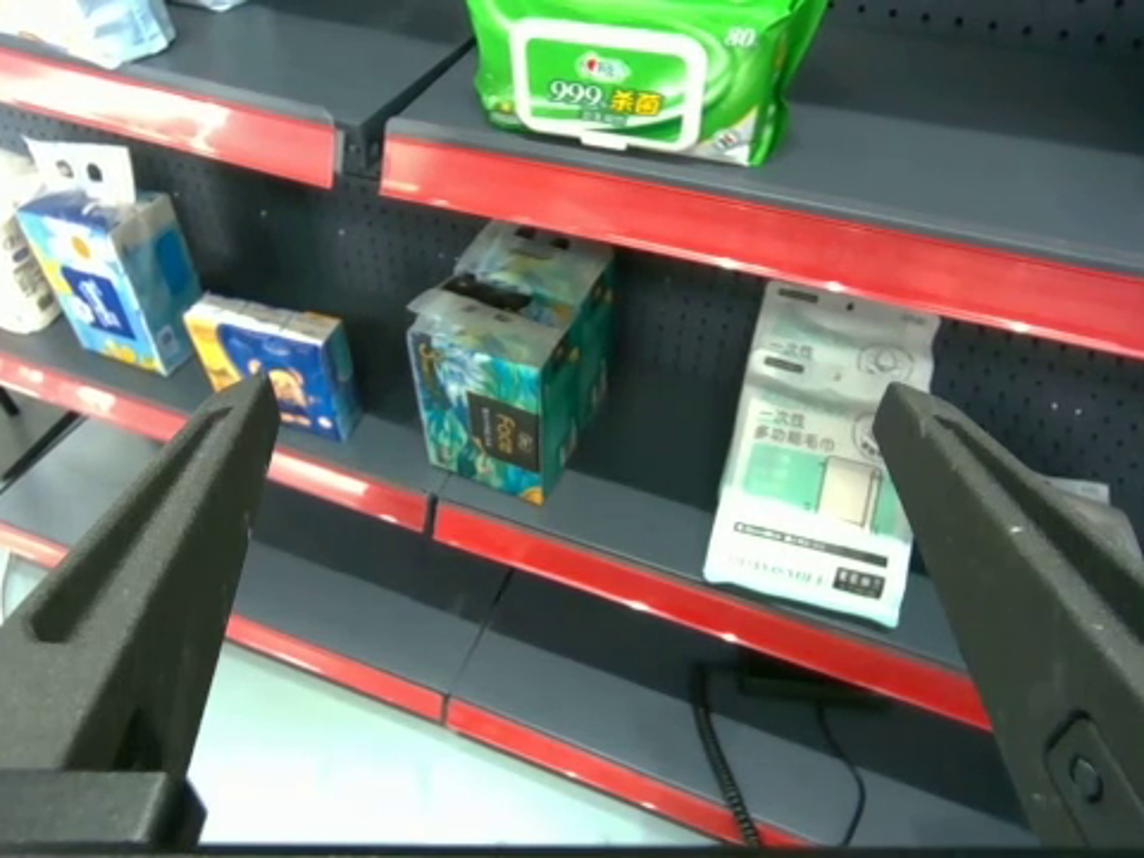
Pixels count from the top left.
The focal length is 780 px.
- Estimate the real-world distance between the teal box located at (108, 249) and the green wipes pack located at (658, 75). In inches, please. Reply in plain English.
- Going straight from the teal box located at (108, 249) to the green wipes pack located at (658, 75) covers 22.9 inches.
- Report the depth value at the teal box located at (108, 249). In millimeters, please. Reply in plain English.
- From the viewpoint of this photo, the teal box located at (108, 249) is 759 millimeters away.
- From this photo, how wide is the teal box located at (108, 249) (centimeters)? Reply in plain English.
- In reality, the teal box located at (108, 249) is 14.5 centimeters wide.
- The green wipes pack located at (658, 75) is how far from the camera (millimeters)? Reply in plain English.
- The green wipes pack located at (658, 75) sits 431 millimeters from the camera.
